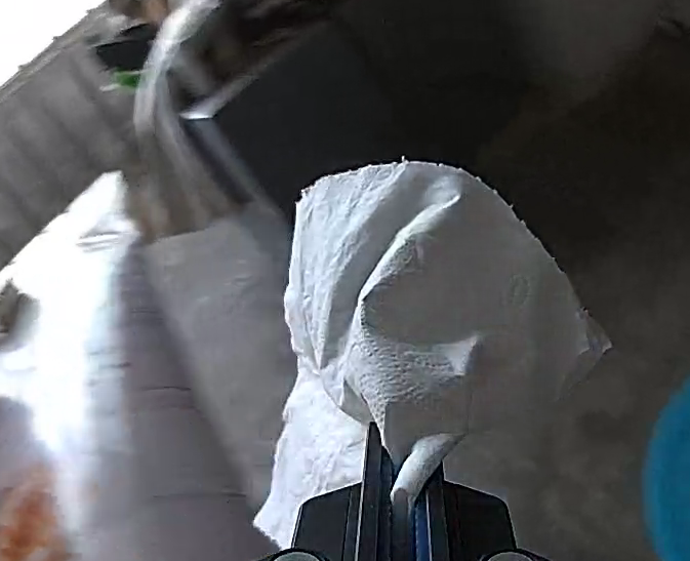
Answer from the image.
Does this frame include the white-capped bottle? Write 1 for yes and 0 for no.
0
Where in the image do you see a crumpled white paper towel, and how far from the camera (in centimeters)?
[425, 295], 12.4 cm
Distance of the surface at [194, 93] from camera < 200 cm? Write 1 for yes and 0 for no.
1
